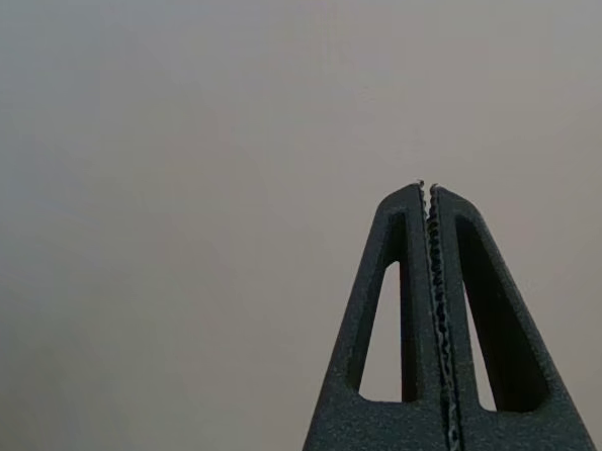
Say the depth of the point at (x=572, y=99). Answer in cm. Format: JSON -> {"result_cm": 45.1}
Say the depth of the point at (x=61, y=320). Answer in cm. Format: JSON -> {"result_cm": 66.2}
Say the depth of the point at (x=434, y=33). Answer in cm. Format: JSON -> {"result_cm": 44.1}
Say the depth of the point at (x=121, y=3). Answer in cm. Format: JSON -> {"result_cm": 46.8}
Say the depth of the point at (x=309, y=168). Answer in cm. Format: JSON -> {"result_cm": 51.8}
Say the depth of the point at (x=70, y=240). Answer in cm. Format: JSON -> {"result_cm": 59.9}
